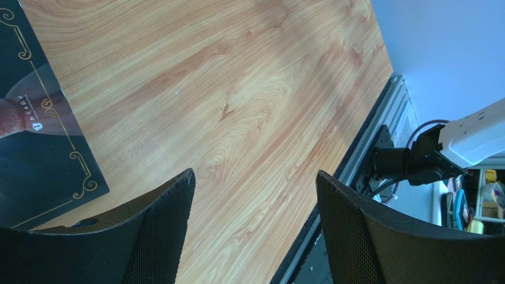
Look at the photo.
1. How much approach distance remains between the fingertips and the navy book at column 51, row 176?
about 14 mm
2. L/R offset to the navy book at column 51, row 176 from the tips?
left by 142 mm
